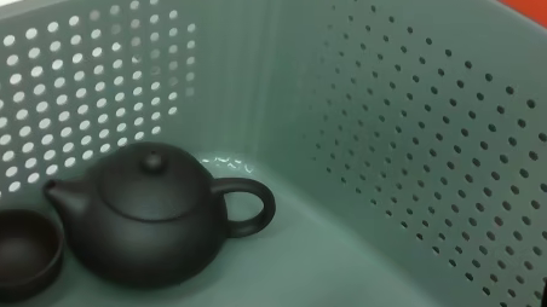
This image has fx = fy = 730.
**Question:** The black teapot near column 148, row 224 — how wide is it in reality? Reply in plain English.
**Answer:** Probably around 3.4 inches.

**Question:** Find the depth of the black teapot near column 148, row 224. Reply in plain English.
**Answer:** Looks like 13.6 inches.

